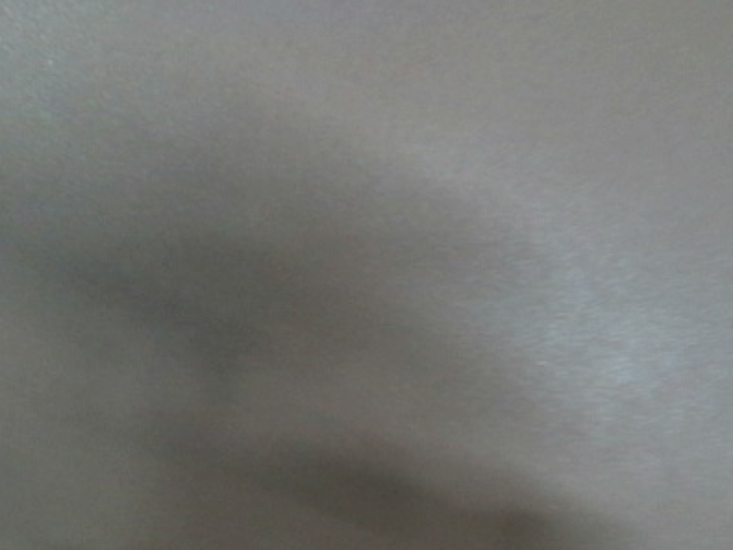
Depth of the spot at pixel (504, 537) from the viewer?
around 16.4 centimetres
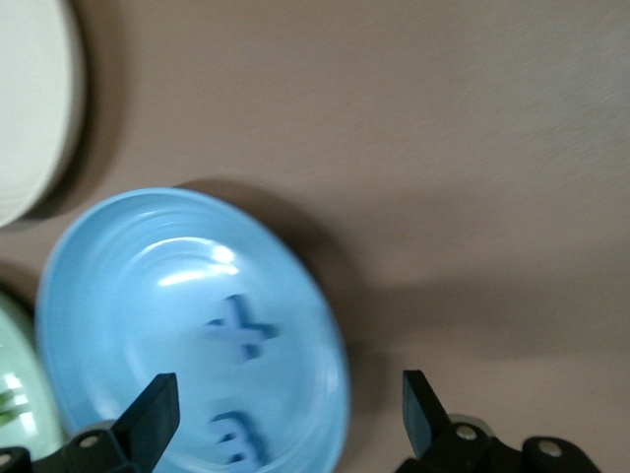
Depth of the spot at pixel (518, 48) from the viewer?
around 15.5 centimetres
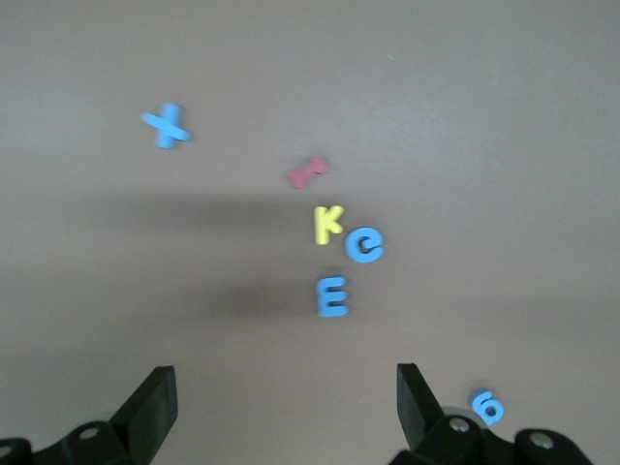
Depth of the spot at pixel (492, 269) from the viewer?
around 33.5 centimetres
